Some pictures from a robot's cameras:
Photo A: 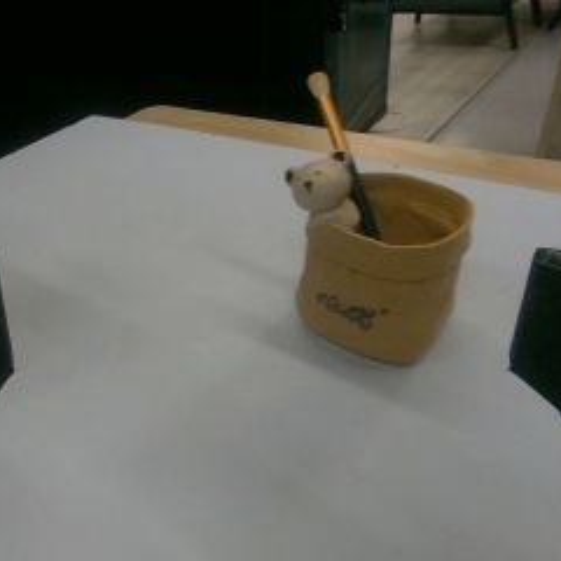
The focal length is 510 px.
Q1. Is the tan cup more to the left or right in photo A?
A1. right

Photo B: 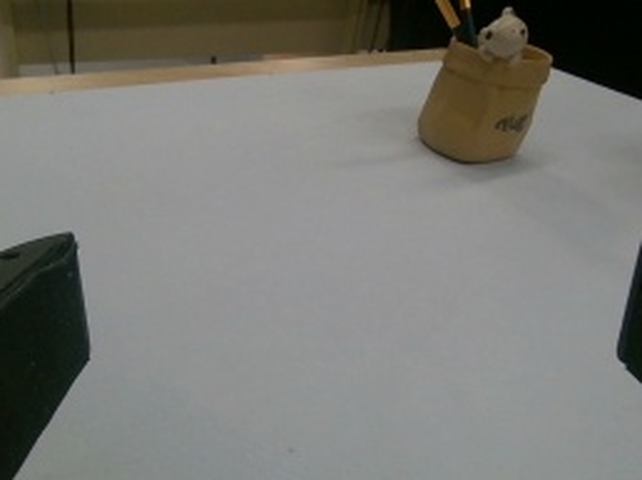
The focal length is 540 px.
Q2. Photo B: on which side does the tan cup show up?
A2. right

